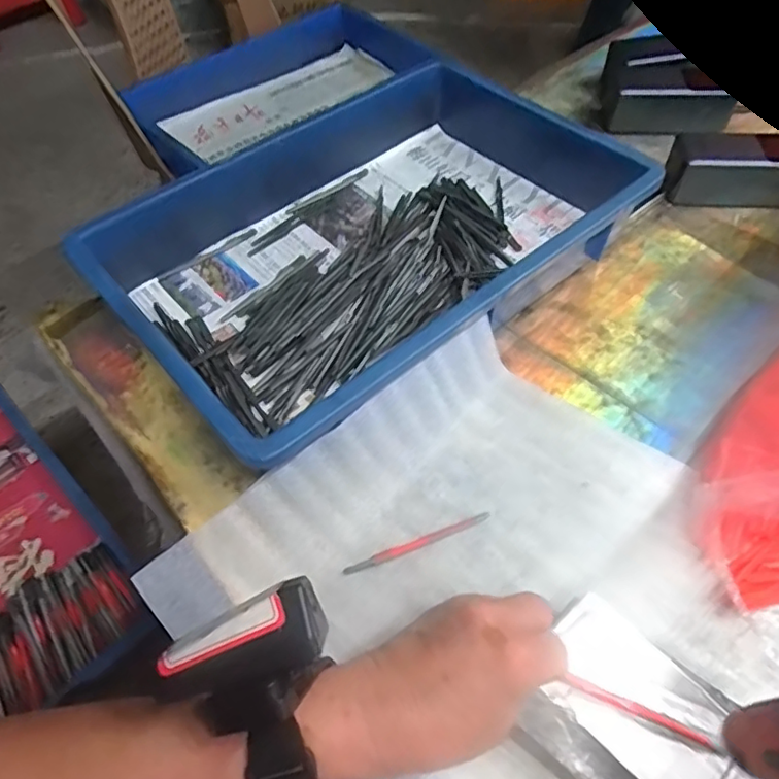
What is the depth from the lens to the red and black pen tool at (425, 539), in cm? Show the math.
Opposite edges: (343, 573), (489, 514)
Physical size across the line of sight ≈ 10.6 cm
Size in pixels = √((489 - 343)² + (573 - 514)²) = 157 px
Focal length ≈ 610 px
Distance = focal length × physical size / size in pixels = 610 × 10.6 / 157 = 41.2 cm
